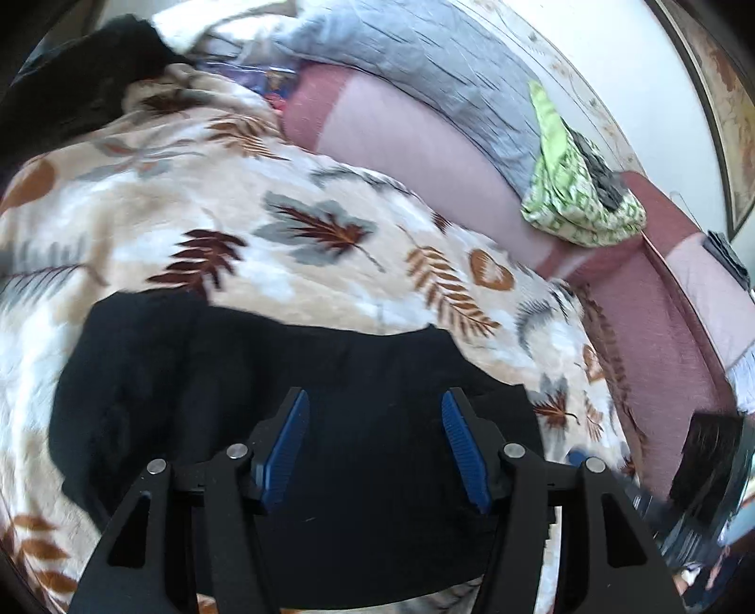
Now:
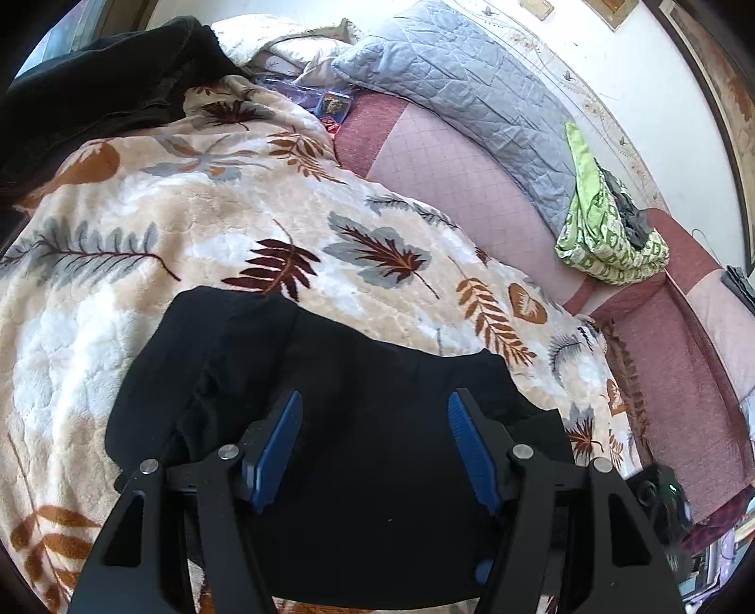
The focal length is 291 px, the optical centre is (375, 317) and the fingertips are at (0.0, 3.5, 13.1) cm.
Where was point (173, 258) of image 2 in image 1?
[102, 264]
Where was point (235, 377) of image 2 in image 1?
[143, 382]
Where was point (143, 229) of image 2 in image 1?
[75, 239]
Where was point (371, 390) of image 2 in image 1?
[288, 380]
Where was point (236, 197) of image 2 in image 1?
[163, 192]
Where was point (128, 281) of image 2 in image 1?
[61, 295]
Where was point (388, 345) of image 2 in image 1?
[313, 329]
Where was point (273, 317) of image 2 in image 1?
[173, 318]
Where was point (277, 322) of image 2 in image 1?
[177, 322]
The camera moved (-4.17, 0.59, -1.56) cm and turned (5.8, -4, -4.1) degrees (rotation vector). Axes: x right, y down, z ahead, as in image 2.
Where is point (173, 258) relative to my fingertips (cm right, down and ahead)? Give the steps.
In image 1: (102, 264)
Lens distortion: too large to triangulate
Depth ~ 17.5 cm
Right of the camera ~ -15.0 cm
Down from the camera ~ -4.4 cm
From the fingertips = (right, down, depth) - fingertips = (-15.0, -4.4, 17.5) - (0.0, 3.5, 13.1) = (-15.0, -7.9, 4.4) cm
Between the fingers? no
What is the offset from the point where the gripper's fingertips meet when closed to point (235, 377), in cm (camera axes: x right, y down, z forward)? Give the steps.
In image 1: (143, 382)
Lens distortion: too large to triangulate
Depth ~ 12.6 cm
Right of the camera ~ -6.7 cm
Down from the camera ~ 2.9 cm
From the fingertips = (right, down, depth) - fingertips = (-6.7, 2.9, 12.6) - (0.0, 3.5, 13.1) = (-6.7, -0.6, -0.5) cm
Between the fingers? no
